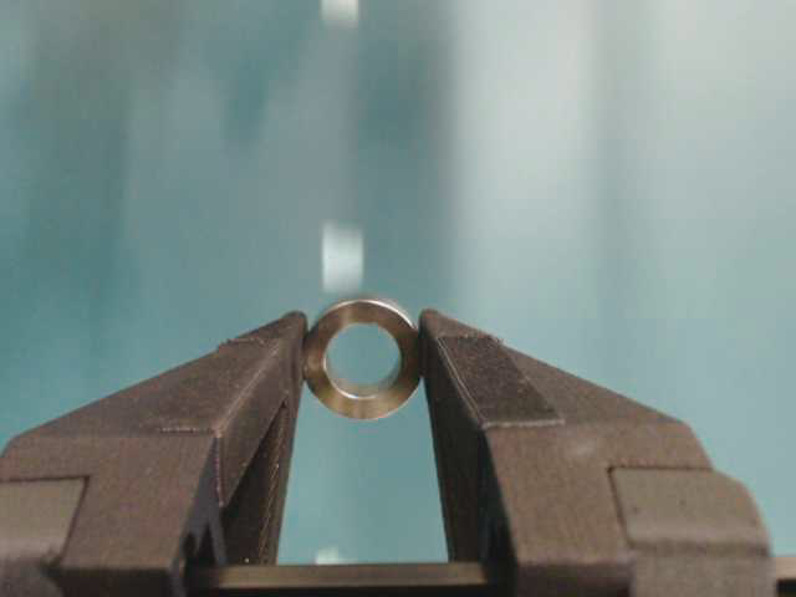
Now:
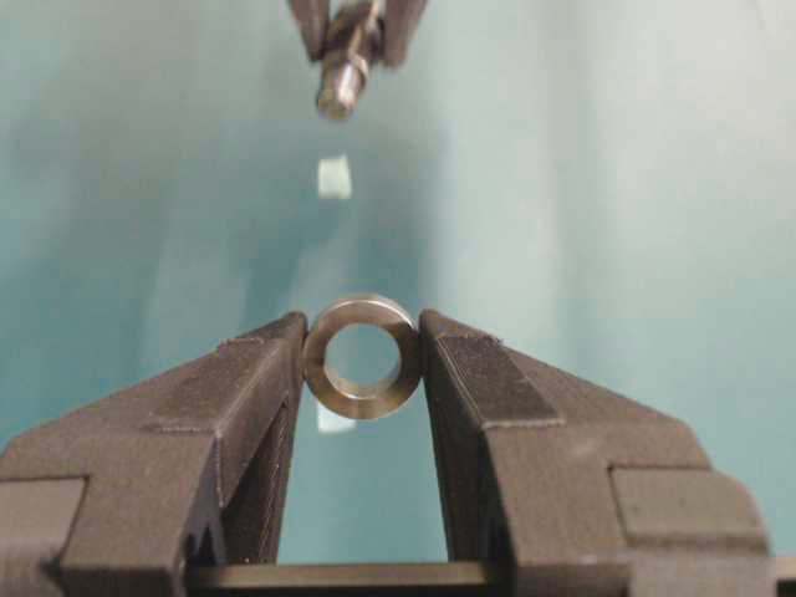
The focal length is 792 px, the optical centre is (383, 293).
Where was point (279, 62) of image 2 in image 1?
out of view
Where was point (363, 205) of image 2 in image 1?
[376, 38]
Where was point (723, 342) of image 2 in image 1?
[772, 195]
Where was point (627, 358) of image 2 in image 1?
[666, 212]
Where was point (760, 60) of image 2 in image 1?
out of view
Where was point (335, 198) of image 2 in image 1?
[344, 29]
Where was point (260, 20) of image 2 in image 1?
out of view
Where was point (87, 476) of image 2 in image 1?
on the gripper
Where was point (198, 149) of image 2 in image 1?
out of view
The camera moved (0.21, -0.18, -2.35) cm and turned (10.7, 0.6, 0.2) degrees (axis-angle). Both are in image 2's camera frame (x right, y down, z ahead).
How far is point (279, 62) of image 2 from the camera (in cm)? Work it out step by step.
Match in image 1: out of view, so can't triangulate
Estimated depth: about 31.2 cm
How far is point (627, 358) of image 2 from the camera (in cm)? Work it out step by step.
Match in image 1: (666, 212)
Lens distortion: small
Without the rotation = (666, 212) rotated by (-10.7, -0.6, -0.2) degrees = (656, 359)
Disparity in x = 656 - 627 = 29 px
Pixels from centre = 656 - 383 = 273 px
Depth = (focal length * move right - pixels from centre * move ahead) / disparity = (792 * 0.21 - 273 * (-2.35)) / 29 = (166.32 - (-641.55)) / 29 = 807.87 / 29 = 27.9 cm
